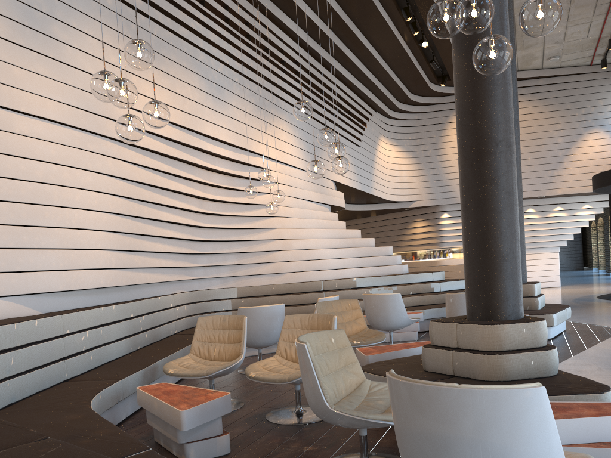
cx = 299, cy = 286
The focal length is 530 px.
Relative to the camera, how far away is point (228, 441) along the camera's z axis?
11.0 feet

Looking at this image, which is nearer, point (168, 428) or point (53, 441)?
point (53, 441)

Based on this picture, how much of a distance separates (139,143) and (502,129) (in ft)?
12.0

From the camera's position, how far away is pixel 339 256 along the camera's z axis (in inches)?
360

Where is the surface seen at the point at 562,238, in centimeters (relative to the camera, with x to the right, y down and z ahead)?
(810, -147, 1620)

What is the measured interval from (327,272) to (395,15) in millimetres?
5464

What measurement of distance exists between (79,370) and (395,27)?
31.3 ft

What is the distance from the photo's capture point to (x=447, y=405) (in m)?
1.64

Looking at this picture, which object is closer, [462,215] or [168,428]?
[168,428]

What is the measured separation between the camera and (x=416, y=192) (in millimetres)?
15449

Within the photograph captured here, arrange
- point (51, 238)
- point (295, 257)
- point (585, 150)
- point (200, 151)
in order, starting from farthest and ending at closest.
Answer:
point (585, 150) > point (295, 257) > point (200, 151) > point (51, 238)

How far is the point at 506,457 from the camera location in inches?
62.8

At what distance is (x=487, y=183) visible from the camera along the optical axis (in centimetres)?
348

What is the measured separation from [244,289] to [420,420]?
6.70 metres

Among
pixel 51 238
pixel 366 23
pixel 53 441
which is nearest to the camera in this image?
pixel 53 441

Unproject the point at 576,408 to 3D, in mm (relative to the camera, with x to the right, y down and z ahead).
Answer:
(1377, 608, 2613)

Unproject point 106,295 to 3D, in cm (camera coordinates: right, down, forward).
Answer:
(-194, 10, 530)

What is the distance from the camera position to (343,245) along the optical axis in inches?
369

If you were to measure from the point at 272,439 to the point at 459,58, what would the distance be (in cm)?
288

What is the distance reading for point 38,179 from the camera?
428cm

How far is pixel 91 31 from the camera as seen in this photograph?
488cm

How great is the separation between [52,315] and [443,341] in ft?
9.56

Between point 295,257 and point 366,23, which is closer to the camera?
point 295,257
